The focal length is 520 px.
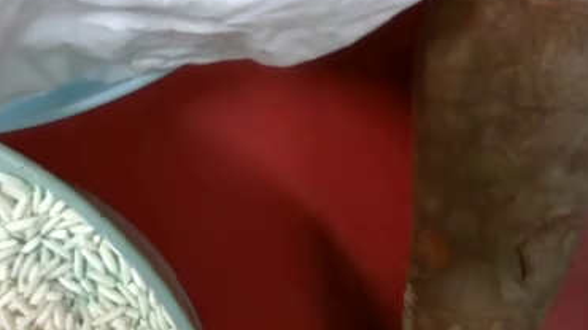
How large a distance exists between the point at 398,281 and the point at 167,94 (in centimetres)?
6.0

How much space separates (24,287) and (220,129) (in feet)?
0.165

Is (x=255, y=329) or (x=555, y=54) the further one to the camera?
(x=255, y=329)

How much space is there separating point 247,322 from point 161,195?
3.2 cm

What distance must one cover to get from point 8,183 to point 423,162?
0.253ft

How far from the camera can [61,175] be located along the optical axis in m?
0.099

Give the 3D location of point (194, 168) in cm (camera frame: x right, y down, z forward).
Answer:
(-2.0, 0.1, 10.2)

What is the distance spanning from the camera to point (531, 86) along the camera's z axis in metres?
0.078

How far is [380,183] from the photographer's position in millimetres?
106

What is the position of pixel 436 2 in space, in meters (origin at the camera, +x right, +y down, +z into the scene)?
(0.021, -0.025, 0.084)

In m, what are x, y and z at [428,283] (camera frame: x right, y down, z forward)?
(0.023, 0.021, 0.091)

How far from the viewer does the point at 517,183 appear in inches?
3.19

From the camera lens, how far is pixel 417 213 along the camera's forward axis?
0.302 ft

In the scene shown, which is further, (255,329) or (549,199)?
(255,329)

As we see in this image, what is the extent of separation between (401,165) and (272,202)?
0.027 m

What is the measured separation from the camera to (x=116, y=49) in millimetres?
71

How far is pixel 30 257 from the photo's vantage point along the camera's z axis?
0.095 meters

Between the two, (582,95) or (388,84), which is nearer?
(582,95)

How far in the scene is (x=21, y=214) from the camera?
0.310 ft

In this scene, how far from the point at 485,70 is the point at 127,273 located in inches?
2.77

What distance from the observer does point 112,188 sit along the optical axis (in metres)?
0.101
